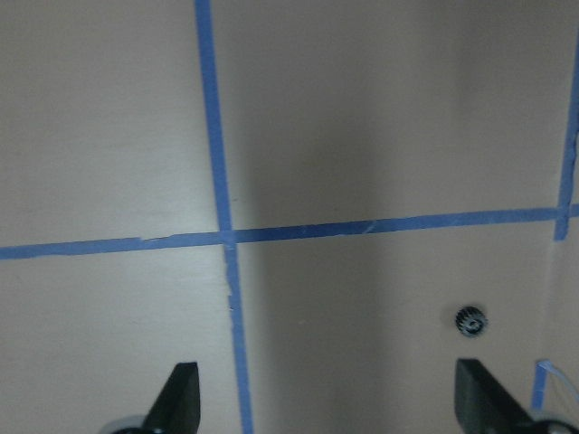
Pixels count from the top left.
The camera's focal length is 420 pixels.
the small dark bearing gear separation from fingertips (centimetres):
21
